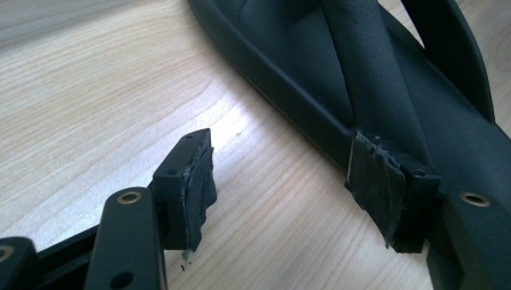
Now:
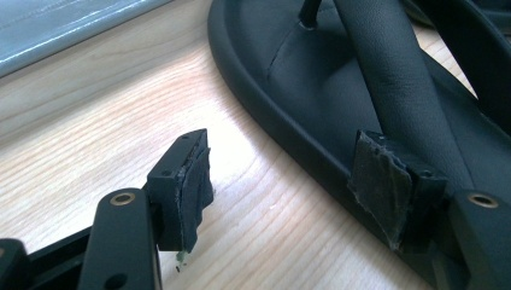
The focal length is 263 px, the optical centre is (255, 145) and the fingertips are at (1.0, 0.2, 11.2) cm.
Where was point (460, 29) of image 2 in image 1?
out of view
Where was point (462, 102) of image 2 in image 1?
[410, 49]
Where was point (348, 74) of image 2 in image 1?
[312, 21]
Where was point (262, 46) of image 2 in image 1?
out of view
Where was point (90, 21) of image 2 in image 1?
out of view
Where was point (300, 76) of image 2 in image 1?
[268, 19]
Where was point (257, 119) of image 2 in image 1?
[229, 56]
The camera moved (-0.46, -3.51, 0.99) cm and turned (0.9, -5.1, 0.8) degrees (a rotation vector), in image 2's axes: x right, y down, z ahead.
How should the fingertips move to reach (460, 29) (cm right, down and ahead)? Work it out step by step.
In image 1: out of view, so can't triangulate
Depth by eye ≈ 13.1 cm
Right of the camera ≈ 10.4 cm
Down from the camera ≈ -5.8 cm
Offset = (right, down, depth) − fingertips = (10.4, -5.8, 13.1) − (1.0, 0.2, 11.2) = (9.4, -6.0, 1.9) cm
Between the fingers? no
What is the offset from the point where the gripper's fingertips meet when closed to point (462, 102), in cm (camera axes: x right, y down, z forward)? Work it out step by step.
In image 1: (410, 49)
Lens distortion: small
With the camera's turn undone = (410, 49) rotated by (-0.9, 5.1, -0.8) degrees = (441, 46)
Shift in y = 46 − 102 = -56 px
Pixels from centre = 46 − 145 = -99 px
Depth = (focal length × move down − pixels from centre × move ahead) / shift = (263 × (-3.51) − (-99) × 0.99) / (-56) = (-923.13 − (-98.01)) / (-56) = -825.12 / (-56) = 14.7 cm
Right of the camera = (x − centre x) × depth / focal length = (462 − 255) × 14.7 / 263 = 11.6 cm
Down from the camera = (y − centre y) × depth / focal length = (102 − 145) × 14.7 / 263 = -2.4 cm
Offset = (right, down, depth) − fingertips = (11.6, -2.4, 14.7) − (1.0, 0.2, 11.2) = (10.6, -2.6, 3.5) cm
Between the fingers? no
